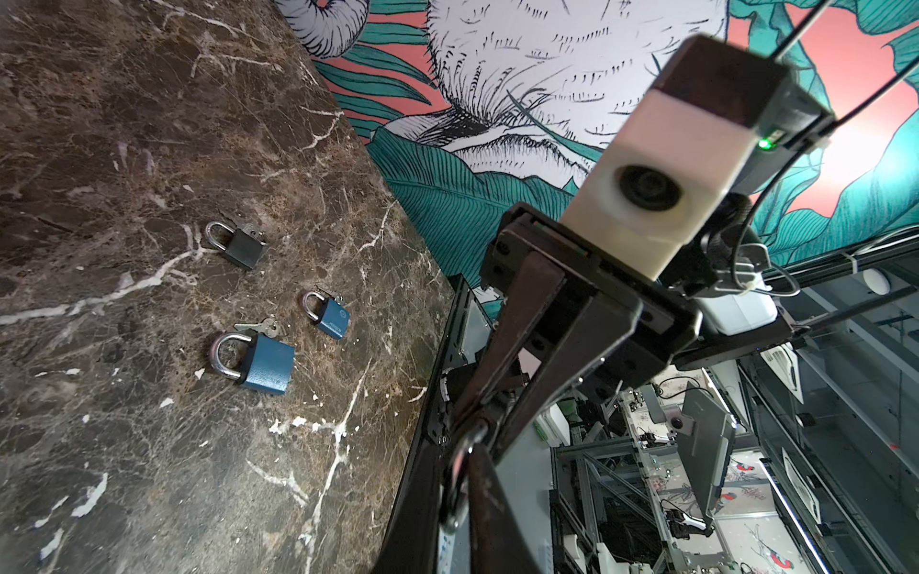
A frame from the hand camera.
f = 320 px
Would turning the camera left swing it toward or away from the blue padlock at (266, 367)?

toward

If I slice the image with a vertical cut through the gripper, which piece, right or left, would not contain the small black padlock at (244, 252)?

right

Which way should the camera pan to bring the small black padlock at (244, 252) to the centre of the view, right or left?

left

